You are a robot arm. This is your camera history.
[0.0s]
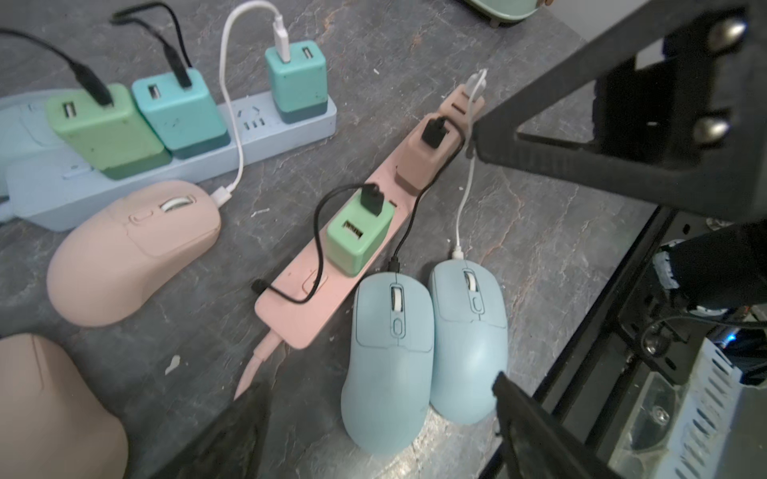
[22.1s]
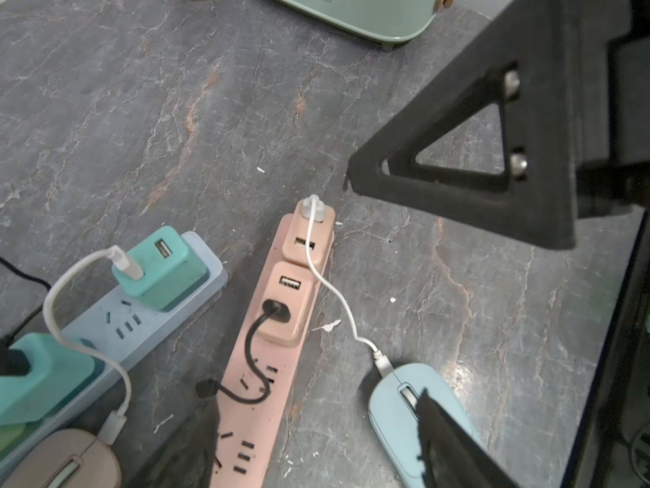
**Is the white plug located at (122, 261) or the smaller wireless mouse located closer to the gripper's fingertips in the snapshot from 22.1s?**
the white plug

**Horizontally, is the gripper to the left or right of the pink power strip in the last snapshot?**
right

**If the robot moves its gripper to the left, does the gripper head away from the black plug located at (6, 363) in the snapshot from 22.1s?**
no

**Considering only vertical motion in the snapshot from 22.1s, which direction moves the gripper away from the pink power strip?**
up

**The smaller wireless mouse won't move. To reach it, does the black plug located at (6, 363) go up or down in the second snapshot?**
down

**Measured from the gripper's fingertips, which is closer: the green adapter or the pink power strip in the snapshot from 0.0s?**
the pink power strip

